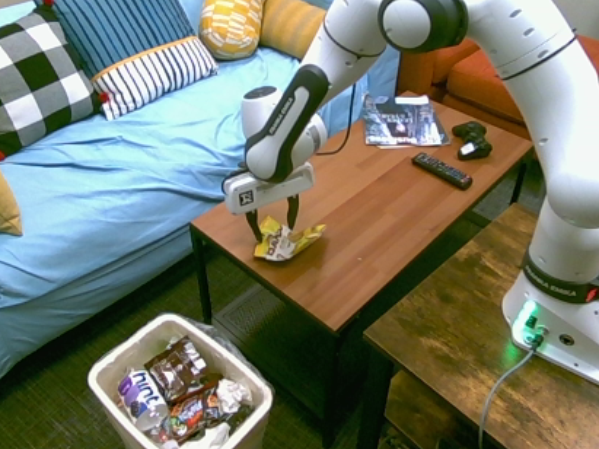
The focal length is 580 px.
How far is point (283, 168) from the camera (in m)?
1.019
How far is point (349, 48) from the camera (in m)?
0.910
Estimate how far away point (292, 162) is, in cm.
102.2
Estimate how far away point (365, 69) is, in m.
0.948
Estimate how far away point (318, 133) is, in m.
1.092
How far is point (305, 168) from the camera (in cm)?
123.3
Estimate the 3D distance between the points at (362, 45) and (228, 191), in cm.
44.7
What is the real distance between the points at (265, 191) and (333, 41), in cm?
41.2
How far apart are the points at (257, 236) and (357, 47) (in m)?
0.532
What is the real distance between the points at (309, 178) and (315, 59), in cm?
38.1
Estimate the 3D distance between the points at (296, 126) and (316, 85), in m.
0.084
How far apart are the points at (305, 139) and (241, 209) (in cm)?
23.9
